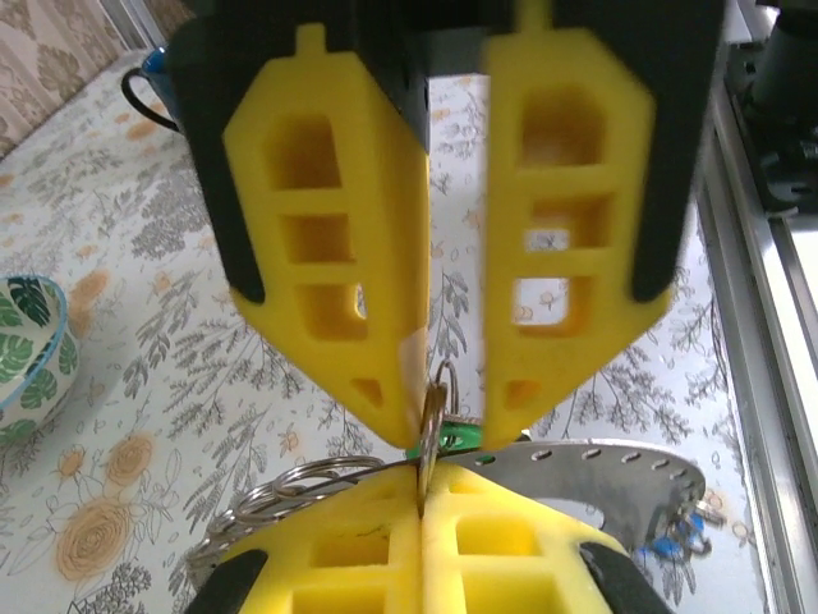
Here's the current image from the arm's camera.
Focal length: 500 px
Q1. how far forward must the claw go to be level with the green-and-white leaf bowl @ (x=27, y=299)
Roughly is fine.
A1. 22cm or so.

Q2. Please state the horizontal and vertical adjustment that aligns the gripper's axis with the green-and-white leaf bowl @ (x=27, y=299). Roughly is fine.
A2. Move 26cm to the left and 6cm down.

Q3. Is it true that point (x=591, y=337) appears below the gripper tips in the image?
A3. No.

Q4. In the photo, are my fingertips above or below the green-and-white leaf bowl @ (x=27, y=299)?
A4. In the photo, the fingertips are below the green-and-white leaf bowl @ (x=27, y=299).

